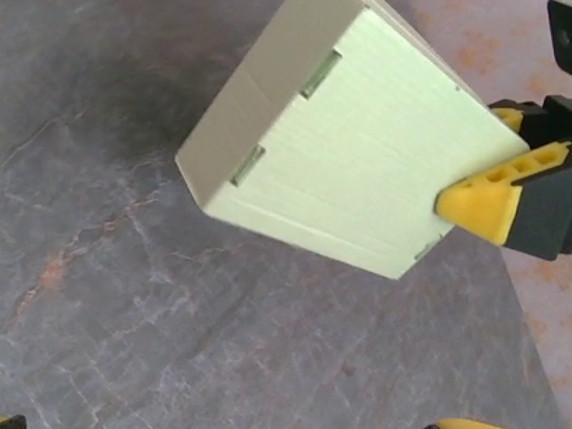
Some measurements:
Question: Camera-wise, point x=341, y=126 or point x=447, y=400, which is closer?
Answer: point x=341, y=126

Question: In terms of distance from the camera, does point x=66, y=18 exceed the box at x=337, y=140? Reply YES or NO.
Answer: YES

Question: Along the optical axis, what's the offset from point x=295, y=39 to point x=307, y=240 in centimetres? Number only.
Answer: 5.1

Question: Looking at this photo, is point x=547, y=417 farther from the camera than point x=60, y=337? Reply YES or NO.
Answer: YES

Question: Quick check: how far is point x=66, y=18 from the box at x=337, y=140 in centimetres? Number only.
Answer: 19.3

Question: Length of the straight line joining point x=341, y=126 and point x=295, y=39 in centimetres? Number only.
Answer: 3.9

